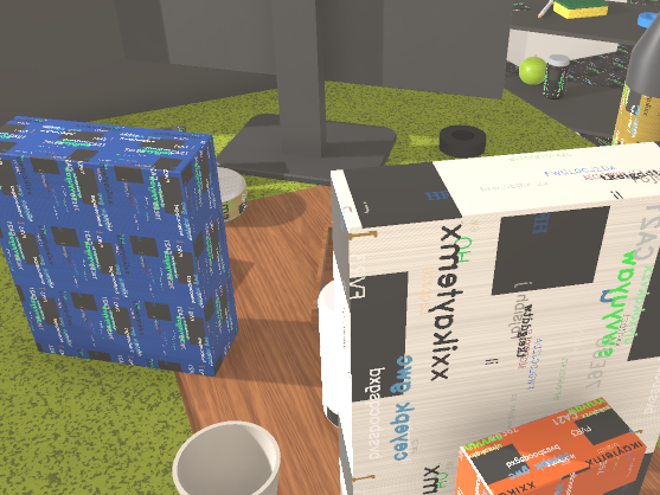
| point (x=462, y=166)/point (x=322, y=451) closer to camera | Point (x=462, y=166). |
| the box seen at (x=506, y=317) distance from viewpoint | 36.1 centimetres. |
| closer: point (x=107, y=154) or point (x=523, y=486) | Point (x=523, y=486). |
